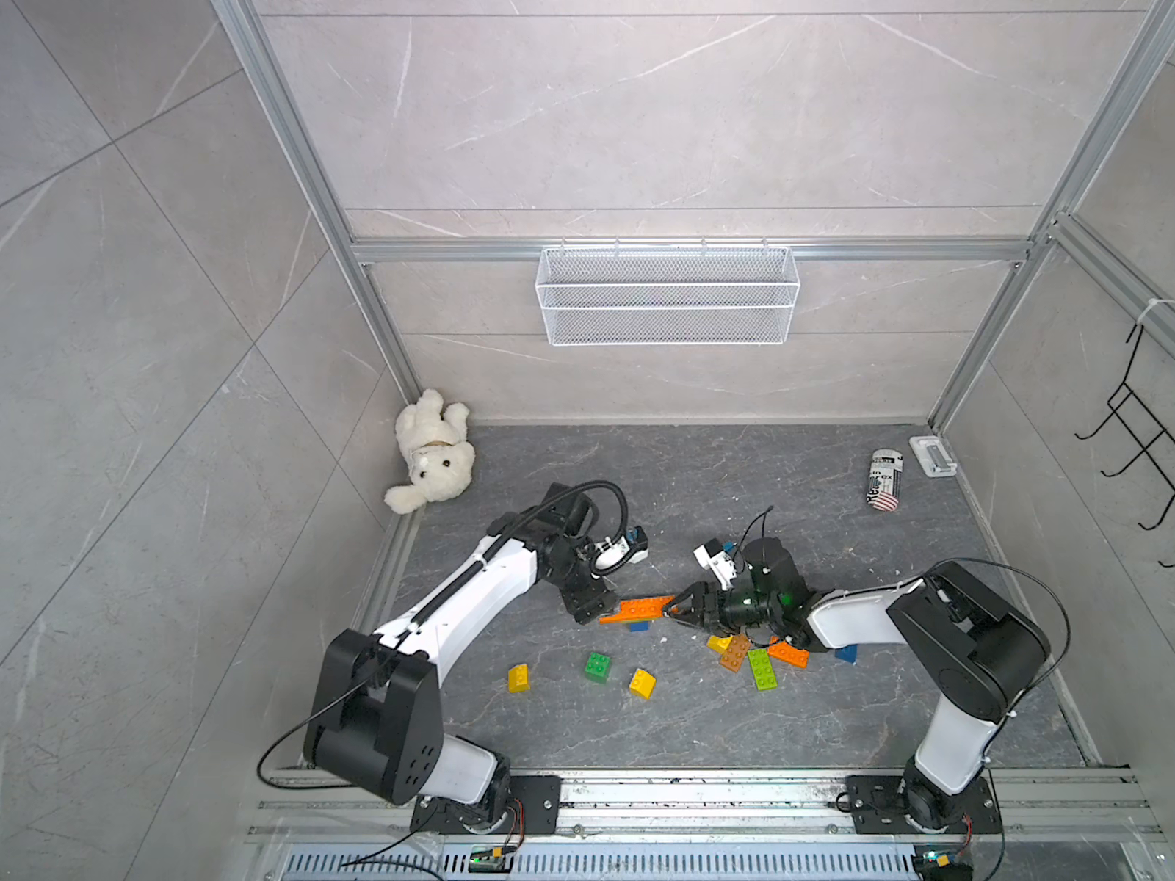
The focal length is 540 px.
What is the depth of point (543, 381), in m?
1.178
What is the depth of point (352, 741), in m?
0.441
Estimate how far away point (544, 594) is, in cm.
74.7
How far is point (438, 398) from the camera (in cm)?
112.4
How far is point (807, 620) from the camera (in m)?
0.702
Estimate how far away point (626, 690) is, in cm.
84.6
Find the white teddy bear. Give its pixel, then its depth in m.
(438, 454), 1.053 m
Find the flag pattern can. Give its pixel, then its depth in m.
(885, 462), 1.111 m
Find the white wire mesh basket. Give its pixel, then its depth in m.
(747, 302), 0.955 m
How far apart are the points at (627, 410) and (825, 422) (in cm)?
46.6
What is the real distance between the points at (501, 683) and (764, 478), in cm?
64.0
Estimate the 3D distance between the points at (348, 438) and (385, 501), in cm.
14.2
